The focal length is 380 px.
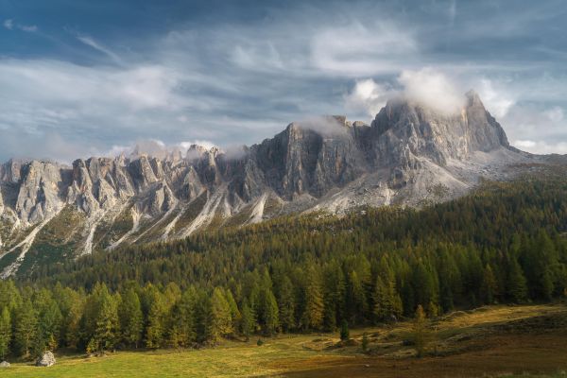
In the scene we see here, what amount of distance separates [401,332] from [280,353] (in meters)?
23.1

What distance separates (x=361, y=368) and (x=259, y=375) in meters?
11.7

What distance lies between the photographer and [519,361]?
33.8 metres

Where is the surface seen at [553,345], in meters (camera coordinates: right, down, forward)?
(28.36, 16.44, 39.78)

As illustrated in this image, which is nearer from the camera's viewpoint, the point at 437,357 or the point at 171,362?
the point at 437,357

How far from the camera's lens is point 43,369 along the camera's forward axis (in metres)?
64.4

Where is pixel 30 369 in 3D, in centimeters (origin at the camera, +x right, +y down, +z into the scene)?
(-4379, 3135, 6556)

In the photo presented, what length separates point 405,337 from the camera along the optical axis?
62.4 m

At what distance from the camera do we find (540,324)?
167 feet

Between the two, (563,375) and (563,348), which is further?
(563,348)

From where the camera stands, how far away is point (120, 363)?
6794 cm

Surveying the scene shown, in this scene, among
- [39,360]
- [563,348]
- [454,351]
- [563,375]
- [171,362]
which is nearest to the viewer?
[563,375]

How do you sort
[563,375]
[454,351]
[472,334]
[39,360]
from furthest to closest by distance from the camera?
[39,360] > [472,334] > [454,351] > [563,375]

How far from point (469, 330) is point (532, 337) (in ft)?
42.7

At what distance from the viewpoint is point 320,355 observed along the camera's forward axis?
61.9m

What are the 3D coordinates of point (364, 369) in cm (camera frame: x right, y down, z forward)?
(887, 1976, 4153)

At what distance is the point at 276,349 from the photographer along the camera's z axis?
7881cm

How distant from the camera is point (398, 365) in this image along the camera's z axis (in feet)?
137

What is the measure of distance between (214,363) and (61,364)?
35.9m

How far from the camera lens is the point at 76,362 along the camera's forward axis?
7588 cm

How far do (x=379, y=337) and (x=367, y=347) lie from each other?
11.8m

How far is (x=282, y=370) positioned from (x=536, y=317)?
3841 cm

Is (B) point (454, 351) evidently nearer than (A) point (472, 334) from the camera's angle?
Yes
